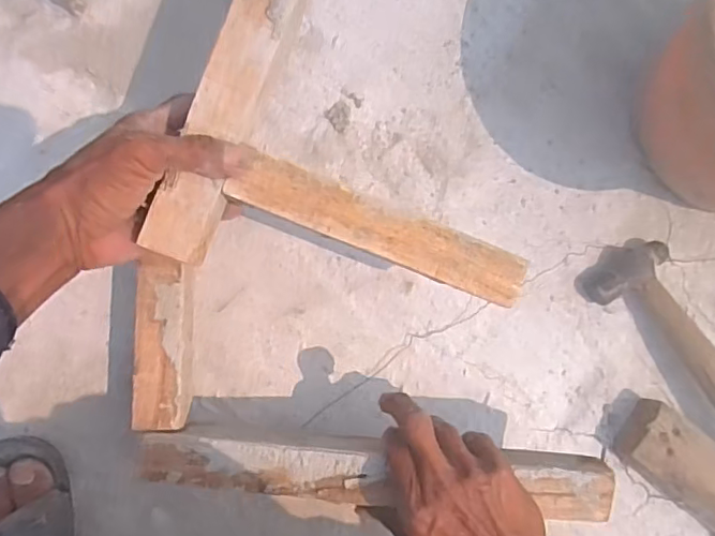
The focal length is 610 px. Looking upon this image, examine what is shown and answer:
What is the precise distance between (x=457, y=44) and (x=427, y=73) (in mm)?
41

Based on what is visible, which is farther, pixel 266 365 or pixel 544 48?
pixel 544 48

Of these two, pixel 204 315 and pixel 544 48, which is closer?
pixel 204 315

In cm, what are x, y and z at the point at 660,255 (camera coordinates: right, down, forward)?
(27.1, -1.1, 54.6)

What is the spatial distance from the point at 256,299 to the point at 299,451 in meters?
0.15

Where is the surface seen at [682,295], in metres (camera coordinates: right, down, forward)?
(0.296, 0.025, 0.557)

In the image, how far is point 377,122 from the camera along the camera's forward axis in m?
0.55

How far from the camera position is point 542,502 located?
0.41m

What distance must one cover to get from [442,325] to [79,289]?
0.31m

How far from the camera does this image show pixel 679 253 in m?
0.57

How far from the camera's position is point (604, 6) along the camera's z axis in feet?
1.81

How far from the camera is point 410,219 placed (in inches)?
15.15

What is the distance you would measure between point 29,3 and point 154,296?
30.1 cm

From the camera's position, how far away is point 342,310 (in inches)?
20.90

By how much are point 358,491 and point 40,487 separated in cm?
25.5

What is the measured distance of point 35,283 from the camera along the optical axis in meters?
0.33

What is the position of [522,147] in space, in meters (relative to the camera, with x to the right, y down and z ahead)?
(0.161, -0.118, 0.598)

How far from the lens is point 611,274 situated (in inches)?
21.43

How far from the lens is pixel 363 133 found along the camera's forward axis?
0.55 meters

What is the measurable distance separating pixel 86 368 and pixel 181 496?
0.14 meters
